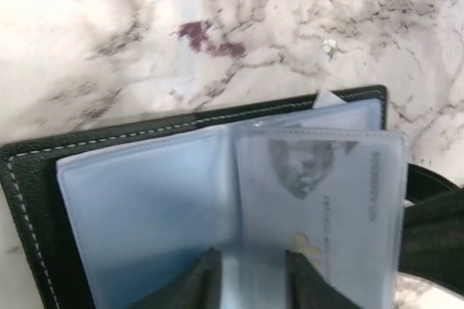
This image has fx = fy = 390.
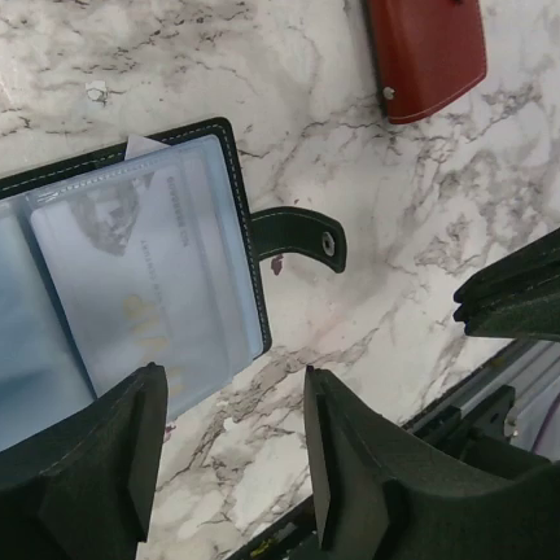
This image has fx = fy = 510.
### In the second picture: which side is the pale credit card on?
Left.

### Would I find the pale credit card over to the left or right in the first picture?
Right.

